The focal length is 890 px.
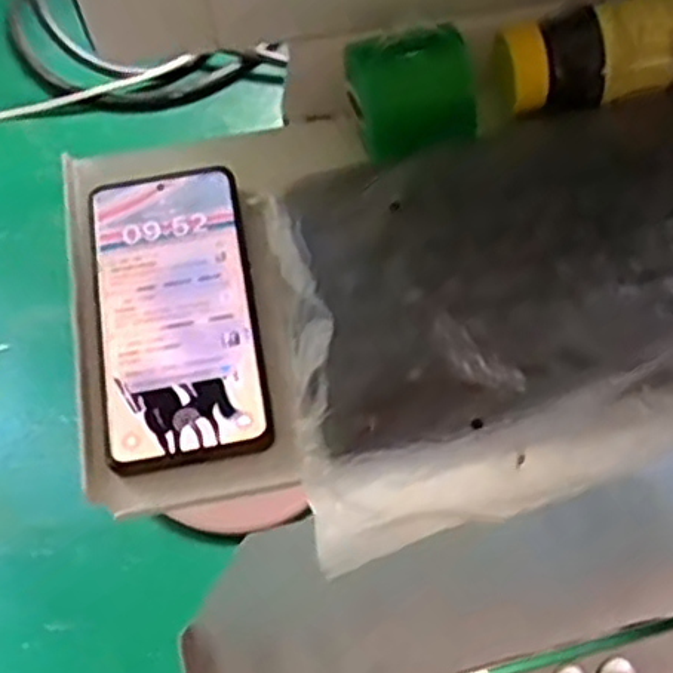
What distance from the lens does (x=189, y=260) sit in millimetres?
462

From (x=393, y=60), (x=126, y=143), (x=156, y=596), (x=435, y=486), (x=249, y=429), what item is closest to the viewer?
(x=435, y=486)

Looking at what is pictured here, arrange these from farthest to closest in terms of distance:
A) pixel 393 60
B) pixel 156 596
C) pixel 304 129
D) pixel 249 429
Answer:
pixel 156 596, pixel 304 129, pixel 393 60, pixel 249 429

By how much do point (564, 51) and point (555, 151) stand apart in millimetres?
58

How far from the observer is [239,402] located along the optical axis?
42.0 cm

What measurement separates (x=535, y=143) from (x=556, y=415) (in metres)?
0.16

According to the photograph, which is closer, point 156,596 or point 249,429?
point 249,429

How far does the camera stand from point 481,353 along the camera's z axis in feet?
1.33

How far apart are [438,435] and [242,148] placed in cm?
20.9

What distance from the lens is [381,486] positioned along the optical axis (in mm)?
374

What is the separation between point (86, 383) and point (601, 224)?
26.1 centimetres

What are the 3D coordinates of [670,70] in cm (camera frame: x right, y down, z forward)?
(17.6, -14.0, 47.5)

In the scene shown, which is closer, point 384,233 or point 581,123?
point 384,233

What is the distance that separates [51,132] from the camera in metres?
2.17

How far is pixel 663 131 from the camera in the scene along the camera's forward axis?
0.46 metres

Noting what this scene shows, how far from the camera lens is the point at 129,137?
214.9cm

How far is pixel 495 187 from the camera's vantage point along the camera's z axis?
45.4cm

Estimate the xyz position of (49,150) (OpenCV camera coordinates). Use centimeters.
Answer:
(-65.9, -42.5, 214.5)

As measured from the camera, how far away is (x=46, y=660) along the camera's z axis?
4.919 ft

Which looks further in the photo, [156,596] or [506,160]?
[156,596]

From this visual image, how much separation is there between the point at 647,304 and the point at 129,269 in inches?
10.05

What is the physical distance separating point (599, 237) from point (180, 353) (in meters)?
0.21

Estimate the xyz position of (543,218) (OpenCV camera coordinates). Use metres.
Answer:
(0.102, -0.057, 0.439)
